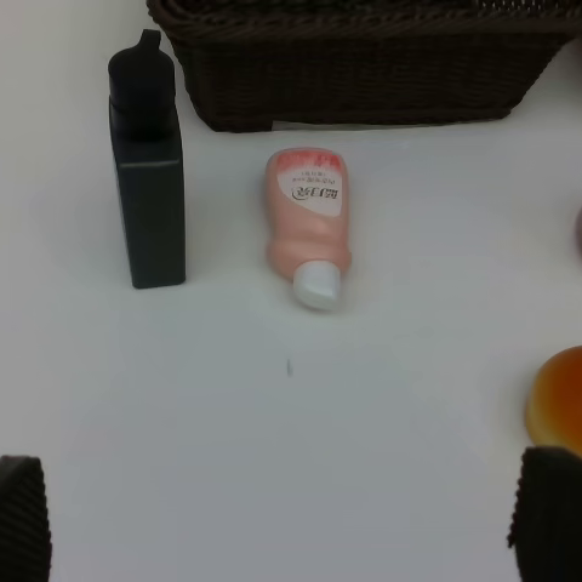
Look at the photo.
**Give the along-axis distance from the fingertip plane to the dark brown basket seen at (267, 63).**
39.3 cm

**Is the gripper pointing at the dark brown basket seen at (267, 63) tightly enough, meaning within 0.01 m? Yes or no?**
no

